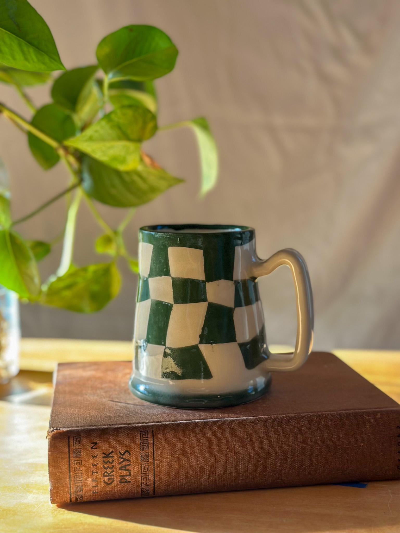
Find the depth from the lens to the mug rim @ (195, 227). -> 565 millimeters
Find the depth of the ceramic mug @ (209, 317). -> 495 millimeters
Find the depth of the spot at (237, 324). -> 501 millimeters
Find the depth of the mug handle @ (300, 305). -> 500 millimeters
